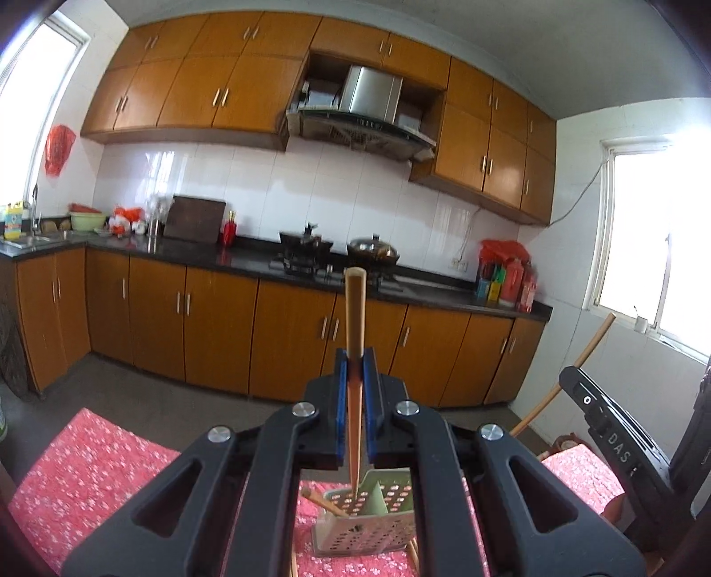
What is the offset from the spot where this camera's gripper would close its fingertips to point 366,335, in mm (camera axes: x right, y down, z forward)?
(63, 202, 1273)

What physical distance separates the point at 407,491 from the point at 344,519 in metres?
0.104

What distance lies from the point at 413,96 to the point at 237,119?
1222mm

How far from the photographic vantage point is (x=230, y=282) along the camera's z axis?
1.215 meters

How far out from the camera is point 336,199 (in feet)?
5.829

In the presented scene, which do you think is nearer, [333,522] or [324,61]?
[333,522]

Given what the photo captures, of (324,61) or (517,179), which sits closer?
(324,61)

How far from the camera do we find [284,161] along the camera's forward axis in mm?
1657

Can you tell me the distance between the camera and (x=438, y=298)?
1.538 metres

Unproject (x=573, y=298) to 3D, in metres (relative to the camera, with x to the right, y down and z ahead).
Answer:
(1.525, 0.062, 1.451)

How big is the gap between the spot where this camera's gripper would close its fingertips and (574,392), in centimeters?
16.3

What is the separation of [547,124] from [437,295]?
1807mm

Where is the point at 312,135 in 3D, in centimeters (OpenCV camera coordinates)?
(-27.3, -100.2, 155.8)

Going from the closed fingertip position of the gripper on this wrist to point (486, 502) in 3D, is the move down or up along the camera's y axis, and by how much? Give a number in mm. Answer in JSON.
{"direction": "down", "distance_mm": 18}

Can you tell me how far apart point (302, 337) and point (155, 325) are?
83.1 cm

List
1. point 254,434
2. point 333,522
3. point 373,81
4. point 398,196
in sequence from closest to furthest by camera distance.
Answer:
1. point 254,434
2. point 333,522
3. point 373,81
4. point 398,196

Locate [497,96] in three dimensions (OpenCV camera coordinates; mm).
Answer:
(1048, -1421, 1417)

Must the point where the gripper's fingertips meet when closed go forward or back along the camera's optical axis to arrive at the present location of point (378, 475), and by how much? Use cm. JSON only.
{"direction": "forward", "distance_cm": 13.1}

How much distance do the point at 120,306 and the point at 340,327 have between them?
127.5 centimetres

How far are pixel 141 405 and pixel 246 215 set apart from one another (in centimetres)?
135.5

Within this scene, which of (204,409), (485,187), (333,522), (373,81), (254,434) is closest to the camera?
(254,434)

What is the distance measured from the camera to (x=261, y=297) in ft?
4.134

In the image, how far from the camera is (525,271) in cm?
174.3

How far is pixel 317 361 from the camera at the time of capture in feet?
4.570

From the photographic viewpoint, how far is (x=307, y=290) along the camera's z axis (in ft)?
4.253

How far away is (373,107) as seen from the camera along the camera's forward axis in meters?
1.378
